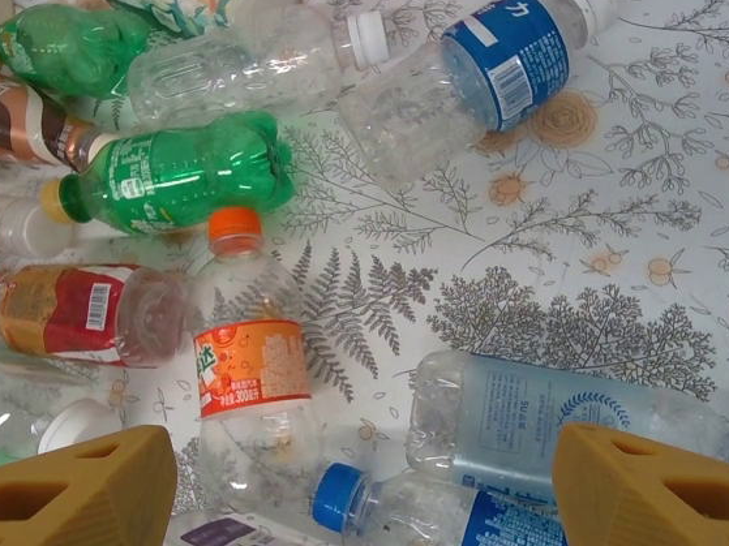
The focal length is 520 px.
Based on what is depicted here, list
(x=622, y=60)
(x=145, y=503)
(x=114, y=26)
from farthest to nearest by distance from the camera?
(x=114, y=26), (x=622, y=60), (x=145, y=503)

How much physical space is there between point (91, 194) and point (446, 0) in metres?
0.264

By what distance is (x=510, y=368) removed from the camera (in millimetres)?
230

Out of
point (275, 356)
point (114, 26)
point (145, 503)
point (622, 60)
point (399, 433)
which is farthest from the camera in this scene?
point (114, 26)

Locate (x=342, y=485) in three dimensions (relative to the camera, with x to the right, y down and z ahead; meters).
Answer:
(-0.011, 0.102, 0.248)

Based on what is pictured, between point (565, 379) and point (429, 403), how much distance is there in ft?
0.197

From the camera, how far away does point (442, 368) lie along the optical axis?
238 millimetres

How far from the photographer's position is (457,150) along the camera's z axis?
11.38 inches

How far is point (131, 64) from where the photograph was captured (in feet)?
1.047

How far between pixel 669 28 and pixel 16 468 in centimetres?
37.7

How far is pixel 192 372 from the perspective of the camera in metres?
0.318

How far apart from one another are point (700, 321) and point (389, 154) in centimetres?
18.3

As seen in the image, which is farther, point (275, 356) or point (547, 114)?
point (547, 114)

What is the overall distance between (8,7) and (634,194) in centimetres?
51.9

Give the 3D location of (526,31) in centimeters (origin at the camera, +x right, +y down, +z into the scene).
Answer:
(8.3, -12.3, 25.9)

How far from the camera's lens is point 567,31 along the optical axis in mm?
270

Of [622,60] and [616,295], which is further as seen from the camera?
[622,60]

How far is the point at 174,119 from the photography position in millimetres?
319

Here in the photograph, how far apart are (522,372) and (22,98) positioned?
1.194 ft

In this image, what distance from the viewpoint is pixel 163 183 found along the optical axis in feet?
0.952

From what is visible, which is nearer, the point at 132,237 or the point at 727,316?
the point at 727,316

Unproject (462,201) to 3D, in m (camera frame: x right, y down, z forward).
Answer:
(0.059, -0.043, 0.309)

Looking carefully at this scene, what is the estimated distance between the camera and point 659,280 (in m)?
0.273
